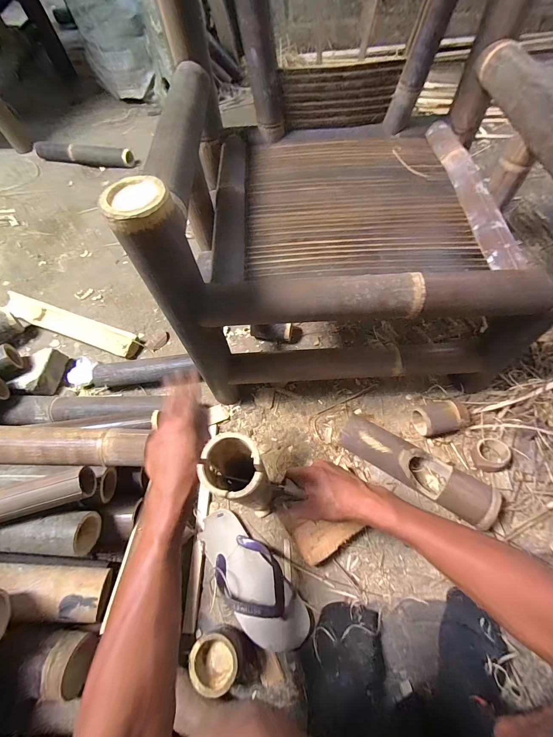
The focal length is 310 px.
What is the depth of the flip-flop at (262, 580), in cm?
55.7
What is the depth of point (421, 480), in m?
0.60
